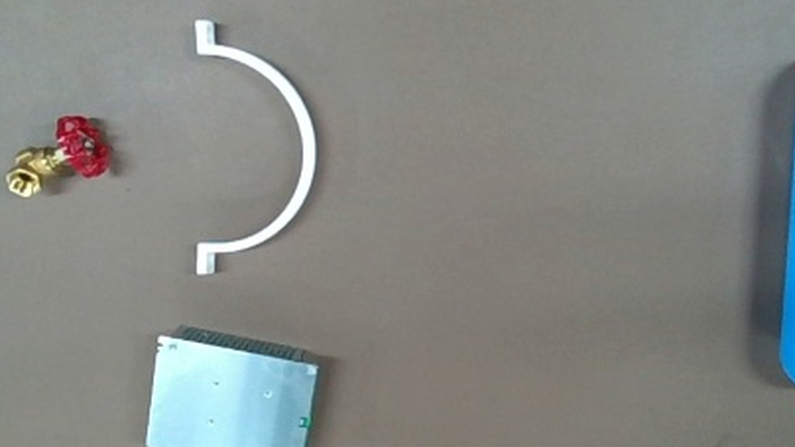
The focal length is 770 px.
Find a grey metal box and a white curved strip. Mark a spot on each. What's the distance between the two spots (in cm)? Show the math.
Grey metal box: at (233, 398), depth ≈ 61.7 cm
White curved strip: at (205, 32), depth ≈ 58.5 cm
Difference across the image ≈ 28.7 cm
Depth difference = 61.7 − 58.5 = 3.2 cm
Total distance = √(difference across the image² + depth difference²) = √(28.7² + 3.2²) = 28.9 cm
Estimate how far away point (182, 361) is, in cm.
61.3
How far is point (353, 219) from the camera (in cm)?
62.5
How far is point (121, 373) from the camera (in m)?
0.659
